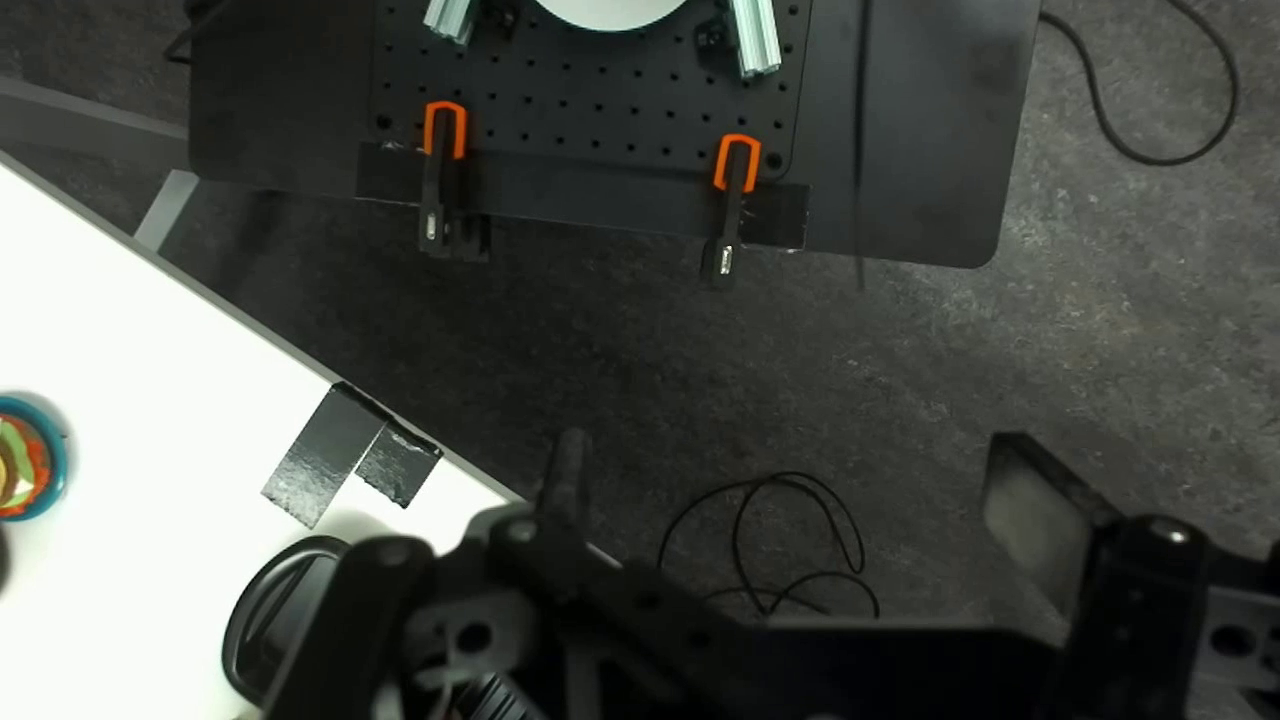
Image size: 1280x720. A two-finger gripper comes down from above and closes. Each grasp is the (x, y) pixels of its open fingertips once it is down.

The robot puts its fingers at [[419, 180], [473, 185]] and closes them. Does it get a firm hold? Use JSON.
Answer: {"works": true}

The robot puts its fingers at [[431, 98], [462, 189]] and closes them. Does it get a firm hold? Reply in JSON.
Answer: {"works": false, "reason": "finger_hits_object"}

